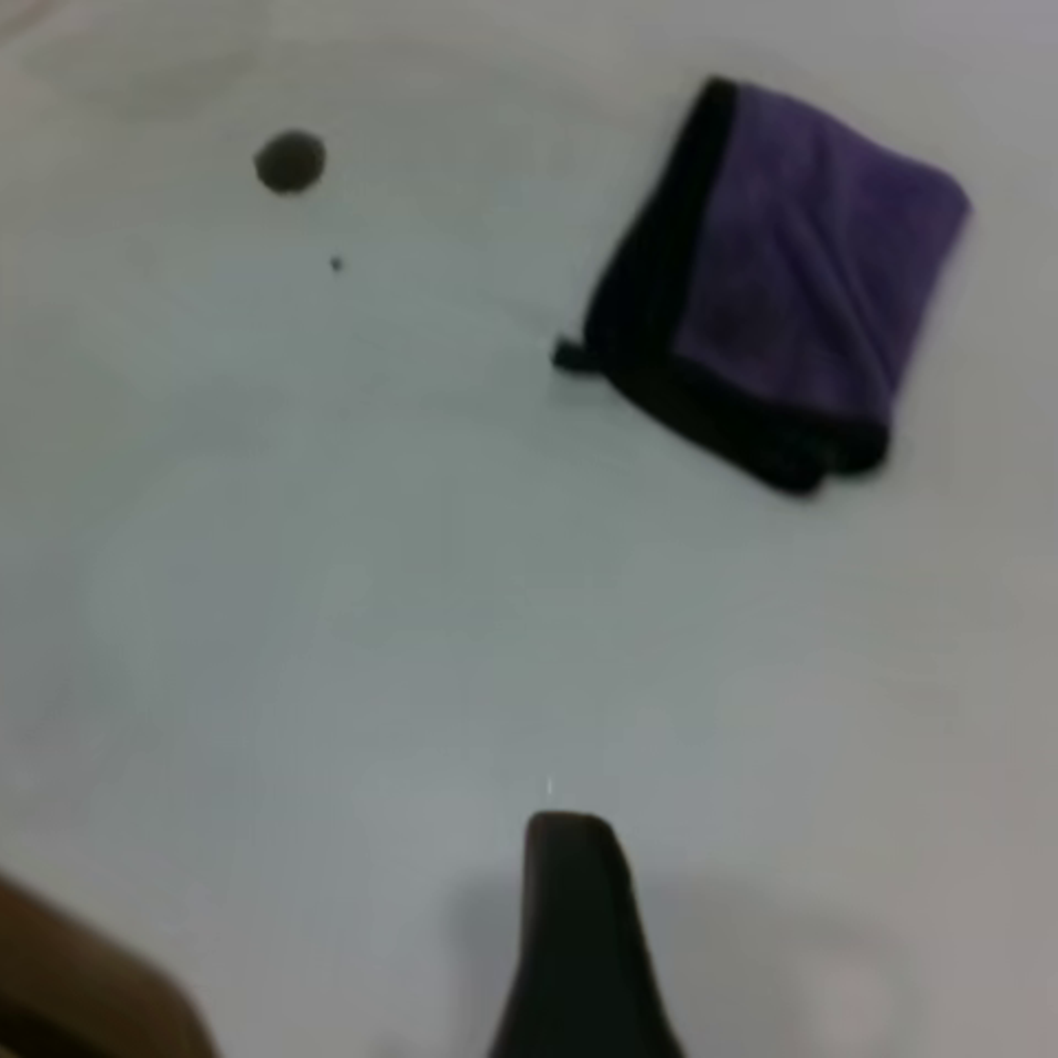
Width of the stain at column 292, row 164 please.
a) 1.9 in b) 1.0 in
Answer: b
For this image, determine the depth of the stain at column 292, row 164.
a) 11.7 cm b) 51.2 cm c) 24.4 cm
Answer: b
